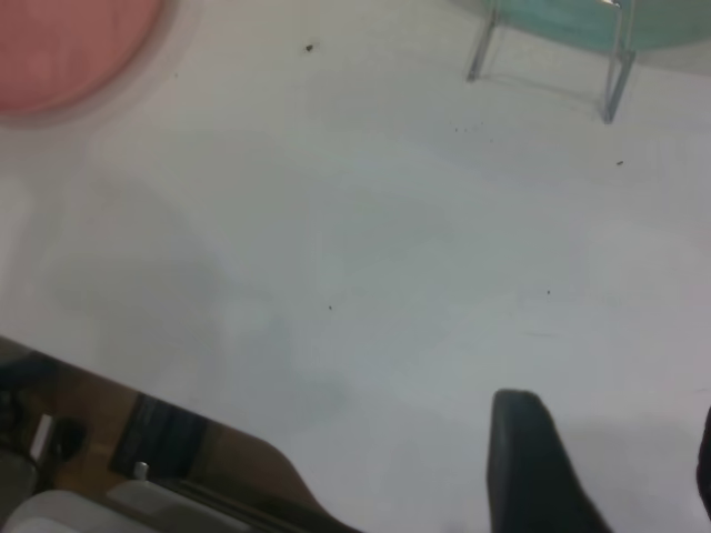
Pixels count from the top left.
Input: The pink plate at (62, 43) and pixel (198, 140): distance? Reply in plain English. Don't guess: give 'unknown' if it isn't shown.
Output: Measured in 3D, the distance from the pink plate at (62, 43) to pixel (198, 140) is 5.1 inches.
